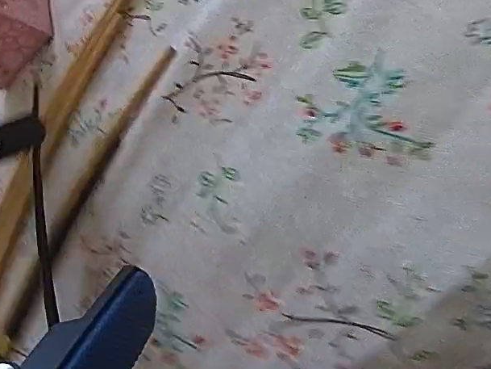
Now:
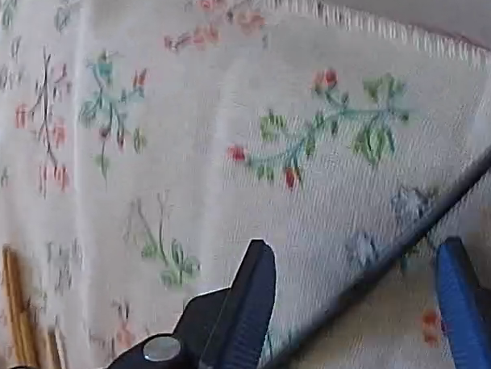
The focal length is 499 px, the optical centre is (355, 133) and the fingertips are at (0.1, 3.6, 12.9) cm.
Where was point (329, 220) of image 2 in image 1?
[466, 7]
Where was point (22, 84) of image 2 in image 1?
out of view
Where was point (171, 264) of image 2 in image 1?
[317, 3]
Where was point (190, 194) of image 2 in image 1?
out of view
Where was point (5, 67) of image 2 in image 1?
out of view
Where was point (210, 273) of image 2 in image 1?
[352, 16]
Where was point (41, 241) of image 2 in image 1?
out of view
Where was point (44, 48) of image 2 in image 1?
out of view
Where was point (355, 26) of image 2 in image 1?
out of view
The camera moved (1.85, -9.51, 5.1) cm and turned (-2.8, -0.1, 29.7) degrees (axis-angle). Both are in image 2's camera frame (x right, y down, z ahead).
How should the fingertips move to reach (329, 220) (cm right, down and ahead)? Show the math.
Same point in image 1: (466, 7)
Lens distortion: small
Without the rotation = (466, 7) rotated by (2.8, 0.1, -29.7) degrees = (384, -58)
Parallax in y = -58 - 220 = -278 px
Pixels from centre = -58 - 133 = -191 px
Depth = (focal length * move down - pixels from centre * move ahead) / parallax = (499 * (-9.51) - (-191) * 5.1) / (-278) = (-4745.49 - (-974.1)) / (-278) = -3771.39 / (-278) = 13.6 cm
Right of the camera = (x - centre x) * depth / focal length = (329 - 355) * 13.6 / 499 = -0.7 cm
Down from the camera = (y - centre y) * depth / focal length = (220 - 133) * 13.6 / 499 = 2.4 cm
Offset = (right, down, depth) - fingertips = (-0.7, 2.4, 13.6) - (0.1, 3.6, 12.9) = (-0.8, -1.2, 0.7) cm
If I closed now, would that point be between the fingertips? maybe
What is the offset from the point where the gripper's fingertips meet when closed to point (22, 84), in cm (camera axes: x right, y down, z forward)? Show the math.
Same point in image 1: out of view, so can't triangulate
Estimated depth: about 19.4 cm
Right of the camera: about -15.5 cm
Down from the camera: about -2.3 cm
Offset = (right, down, depth) - fingertips = (-15.5, -2.3, 19.4) - (0.1, 3.6, 12.9) = (-15.6, -5.9, 6.5) cm
If I closed now, would that point be between the fingertips? no
